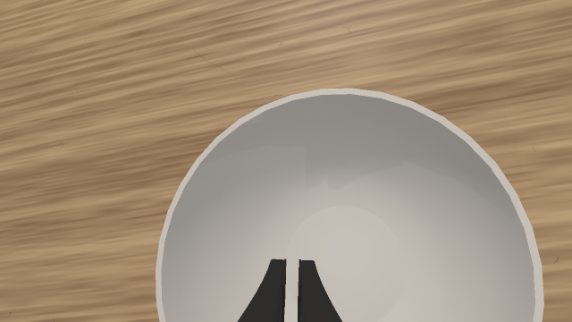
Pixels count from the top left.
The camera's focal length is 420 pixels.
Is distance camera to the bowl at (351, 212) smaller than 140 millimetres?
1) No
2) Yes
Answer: 1) No
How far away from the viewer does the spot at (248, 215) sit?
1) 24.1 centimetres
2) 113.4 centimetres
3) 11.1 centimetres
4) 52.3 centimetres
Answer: 1) 24.1 centimetres
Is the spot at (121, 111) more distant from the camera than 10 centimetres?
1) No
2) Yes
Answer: 2) Yes
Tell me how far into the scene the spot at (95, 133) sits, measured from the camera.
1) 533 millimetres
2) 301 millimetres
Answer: 2) 301 millimetres
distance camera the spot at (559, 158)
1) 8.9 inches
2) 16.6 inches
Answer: 1) 8.9 inches
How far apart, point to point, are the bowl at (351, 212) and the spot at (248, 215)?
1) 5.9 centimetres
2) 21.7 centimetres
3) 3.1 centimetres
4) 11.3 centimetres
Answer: 1) 5.9 centimetres
